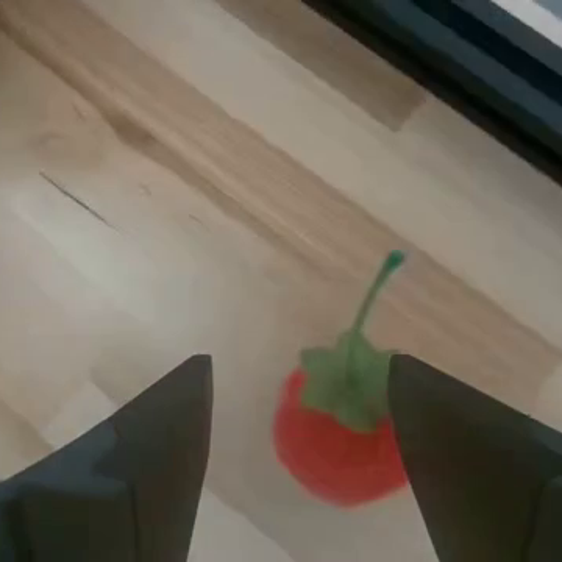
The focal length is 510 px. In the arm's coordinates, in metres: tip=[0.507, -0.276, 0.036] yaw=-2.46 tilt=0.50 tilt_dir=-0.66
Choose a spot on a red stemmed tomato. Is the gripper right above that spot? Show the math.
Red stemmed tomato: at (339, 439)
Where the gripper would land: (310, 365)
Offset right in the image ≈ 0.006 m
Offset up in the image ≈ -0.016 m
Image right, in the arm's axes = (cos(yaw), sin(yaw)) = (cos(-2.46), sin(-2.46)) = (-0.777, -0.630)
Image up, in the arm's axes = (-sin(yaw), cos(yaw)) = (0.630, -0.777)
Move = offset right * image right + offset up * image up = 0.006 * (-0.777, -0.630) + (-0.016) * (0.630, -0.777) = (-0.015, 0.009) m
Target = tip + move = (0.507, -0.276) + (-0.015, 0.009) = (0.492, -0.267) m
Distance to move = sqrt((-0.015)^2 + 0.009^2) = 0.017 m
Lined up (within 0.02 m)? 0.017 < 0.02, so yes
